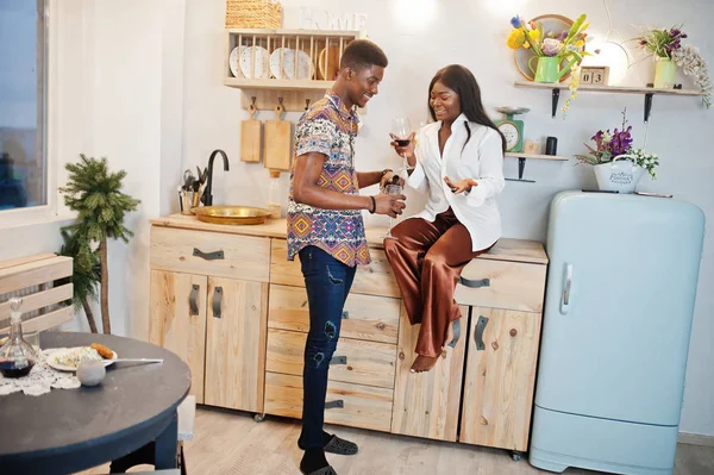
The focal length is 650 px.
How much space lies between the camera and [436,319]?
2729mm

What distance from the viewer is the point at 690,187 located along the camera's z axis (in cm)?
313

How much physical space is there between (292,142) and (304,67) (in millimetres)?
415

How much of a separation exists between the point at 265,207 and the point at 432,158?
3.55ft

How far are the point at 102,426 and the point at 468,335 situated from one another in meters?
1.82

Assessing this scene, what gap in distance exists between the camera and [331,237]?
97.0 inches

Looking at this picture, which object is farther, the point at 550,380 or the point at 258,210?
the point at 258,210

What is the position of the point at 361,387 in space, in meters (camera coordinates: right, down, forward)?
(0.02, 0.69, 2.99)

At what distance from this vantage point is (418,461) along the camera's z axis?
2.83 meters

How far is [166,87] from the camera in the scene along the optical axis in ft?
11.0

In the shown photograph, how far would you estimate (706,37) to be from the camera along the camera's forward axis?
3.03 m

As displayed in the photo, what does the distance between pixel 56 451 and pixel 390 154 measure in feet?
7.83

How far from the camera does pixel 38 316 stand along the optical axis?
9.64ft

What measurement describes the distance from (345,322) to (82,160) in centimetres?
149

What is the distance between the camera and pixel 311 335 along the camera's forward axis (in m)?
2.56

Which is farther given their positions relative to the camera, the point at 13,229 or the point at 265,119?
the point at 265,119

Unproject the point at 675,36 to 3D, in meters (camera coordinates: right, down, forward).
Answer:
(1.41, -0.89, 2.89)

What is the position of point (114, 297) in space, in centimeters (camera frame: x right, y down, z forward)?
(-130, 32, 350)

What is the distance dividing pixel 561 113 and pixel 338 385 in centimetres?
169

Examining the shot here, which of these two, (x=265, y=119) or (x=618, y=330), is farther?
(x=265, y=119)

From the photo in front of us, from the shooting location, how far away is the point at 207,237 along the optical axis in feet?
10.1
